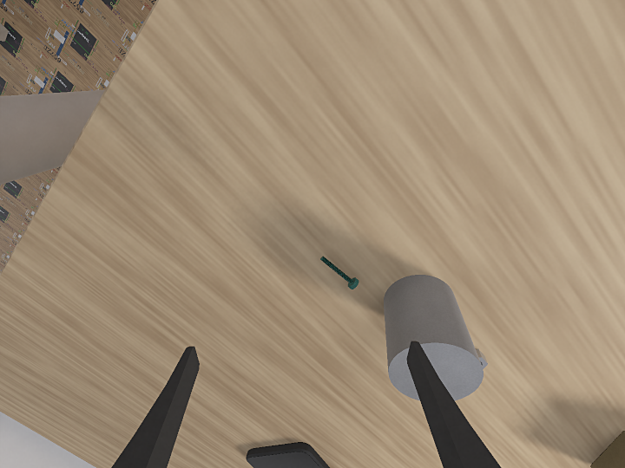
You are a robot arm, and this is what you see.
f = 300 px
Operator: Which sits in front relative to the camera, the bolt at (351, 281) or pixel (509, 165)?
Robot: pixel (509, 165)
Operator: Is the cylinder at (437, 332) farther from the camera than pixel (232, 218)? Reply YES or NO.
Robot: NO
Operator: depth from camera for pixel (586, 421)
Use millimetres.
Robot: around 209 mm
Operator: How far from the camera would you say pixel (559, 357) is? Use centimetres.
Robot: around 19 cm
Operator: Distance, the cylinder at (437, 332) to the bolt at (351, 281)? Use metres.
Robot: around 0.06 m
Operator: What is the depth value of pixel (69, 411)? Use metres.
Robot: around 0.33 m
